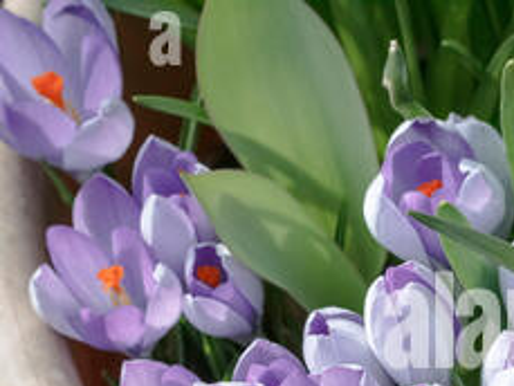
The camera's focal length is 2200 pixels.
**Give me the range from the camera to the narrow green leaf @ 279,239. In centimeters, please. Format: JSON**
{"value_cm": 67.8}

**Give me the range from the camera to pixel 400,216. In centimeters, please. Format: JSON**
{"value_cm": 66.1}

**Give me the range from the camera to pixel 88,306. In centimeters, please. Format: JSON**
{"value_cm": 69.3}

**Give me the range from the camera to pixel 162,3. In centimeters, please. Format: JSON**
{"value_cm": 77.1}

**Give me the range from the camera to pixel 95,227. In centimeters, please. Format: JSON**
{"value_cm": 70.5}

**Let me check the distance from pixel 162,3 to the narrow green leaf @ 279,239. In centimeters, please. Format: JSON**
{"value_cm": 13.8}

